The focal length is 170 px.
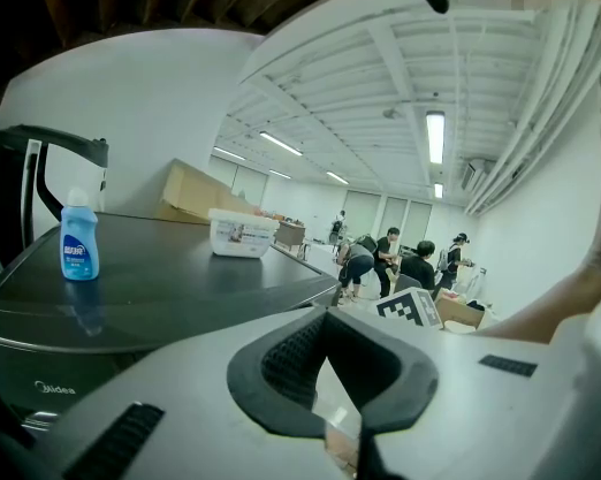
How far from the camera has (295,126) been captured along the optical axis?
3.10 metres

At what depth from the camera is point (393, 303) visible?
211 millimetres

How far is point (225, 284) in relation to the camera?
0.909 ft

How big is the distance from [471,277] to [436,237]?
1.45 meters

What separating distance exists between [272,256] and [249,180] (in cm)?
514.1

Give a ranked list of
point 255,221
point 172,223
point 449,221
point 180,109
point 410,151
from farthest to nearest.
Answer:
point 449,221, point 410,151, point 180,109, point 172,223, point 255,221

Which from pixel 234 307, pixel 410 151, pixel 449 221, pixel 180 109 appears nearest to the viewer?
pixel 234 307

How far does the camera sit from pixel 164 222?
0.50 meters

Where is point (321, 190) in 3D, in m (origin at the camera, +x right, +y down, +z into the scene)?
(0.573, -1.363, 4.613)

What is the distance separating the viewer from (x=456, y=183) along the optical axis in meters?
2.91

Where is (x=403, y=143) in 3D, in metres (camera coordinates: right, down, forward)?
(1.768, -1.679, 2.425)

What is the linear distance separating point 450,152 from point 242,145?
4.88 meters

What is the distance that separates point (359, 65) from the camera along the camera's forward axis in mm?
1210

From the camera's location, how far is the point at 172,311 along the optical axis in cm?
17.9

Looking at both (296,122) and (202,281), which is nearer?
(202,281)

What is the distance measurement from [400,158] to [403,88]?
7.185 feet

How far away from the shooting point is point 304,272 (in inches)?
16.53

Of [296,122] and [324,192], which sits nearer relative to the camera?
[296,122]

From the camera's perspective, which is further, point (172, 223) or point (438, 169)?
point (438, 169)

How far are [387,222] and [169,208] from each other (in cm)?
442.4

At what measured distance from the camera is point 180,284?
23.5 cm

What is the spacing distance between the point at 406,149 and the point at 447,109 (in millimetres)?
1338

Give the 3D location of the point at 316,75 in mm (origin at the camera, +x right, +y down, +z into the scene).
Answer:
(132, -1982, 1574)
